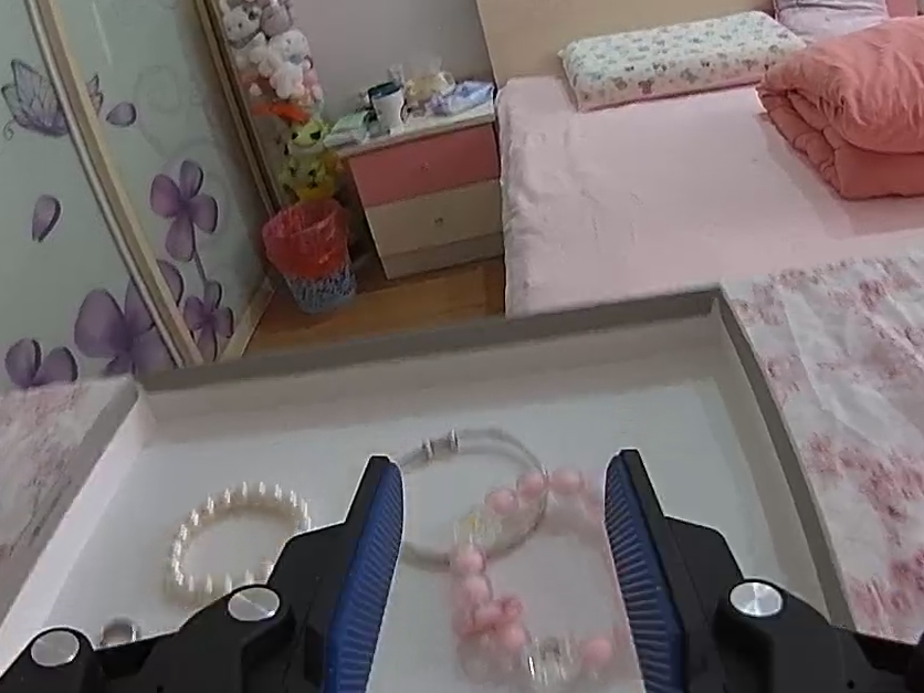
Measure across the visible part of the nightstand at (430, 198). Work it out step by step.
Actual size ≈ 46.1 cm
Endpoints: (413, 118), (446, 266)
Apparent size = sqrt((446 - 413)^2 + (266 - 118)^2) = 152 px
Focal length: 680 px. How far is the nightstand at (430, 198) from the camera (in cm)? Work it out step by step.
Depth = focal length * actual size / apparent size = 680 * 46.1 / 152 = 206.2 cm
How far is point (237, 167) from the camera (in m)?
2.118
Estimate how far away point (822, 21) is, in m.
1.755
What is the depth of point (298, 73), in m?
1.962
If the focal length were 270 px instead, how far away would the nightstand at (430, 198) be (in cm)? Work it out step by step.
Depth = focal length * actual size / apparent size = 270 * 46.1 / 152 = 81.9 cm
